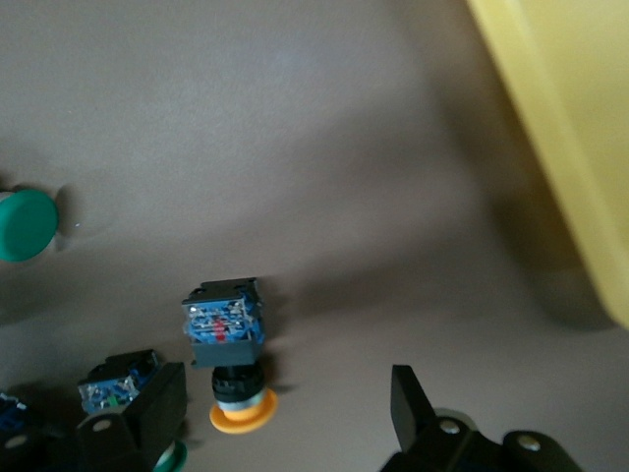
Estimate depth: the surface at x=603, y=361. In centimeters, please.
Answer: Somewhere near 21.5 cm.
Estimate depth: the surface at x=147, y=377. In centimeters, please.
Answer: Depth: 23.1 cm.
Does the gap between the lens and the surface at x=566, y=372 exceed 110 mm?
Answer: Yep
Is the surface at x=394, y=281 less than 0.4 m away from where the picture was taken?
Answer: Yep
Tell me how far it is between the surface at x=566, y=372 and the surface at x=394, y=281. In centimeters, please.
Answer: Straight line: 11.6 cm.
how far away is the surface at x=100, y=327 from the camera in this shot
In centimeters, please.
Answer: Roughly 23.9 cm.
